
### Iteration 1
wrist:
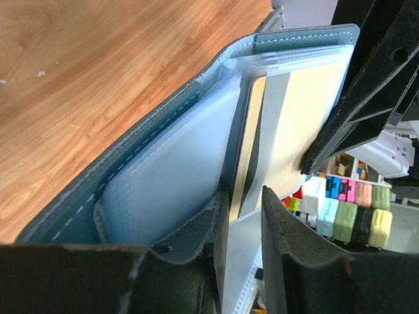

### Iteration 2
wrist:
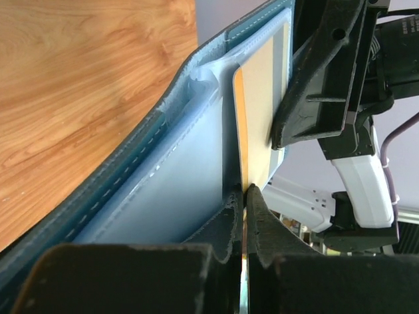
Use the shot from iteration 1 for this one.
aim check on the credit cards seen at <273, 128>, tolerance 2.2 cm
Nope.

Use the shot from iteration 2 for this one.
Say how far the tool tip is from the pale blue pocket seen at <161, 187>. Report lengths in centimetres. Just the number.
7.3

